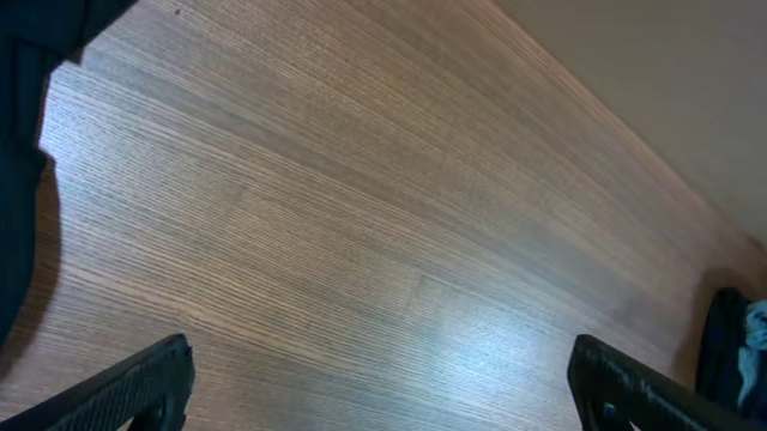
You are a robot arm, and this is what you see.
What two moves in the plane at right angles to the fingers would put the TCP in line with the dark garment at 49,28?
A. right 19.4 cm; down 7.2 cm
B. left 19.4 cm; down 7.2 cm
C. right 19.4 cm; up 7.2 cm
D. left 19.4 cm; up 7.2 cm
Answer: D. left 19.4 cm; up 7.2 cm
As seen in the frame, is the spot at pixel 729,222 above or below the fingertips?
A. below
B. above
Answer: B. above
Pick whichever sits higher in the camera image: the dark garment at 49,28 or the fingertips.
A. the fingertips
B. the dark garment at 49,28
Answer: B. the dark garment at 49,28
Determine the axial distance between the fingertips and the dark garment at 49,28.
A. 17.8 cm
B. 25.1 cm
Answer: A. 17.8 cm
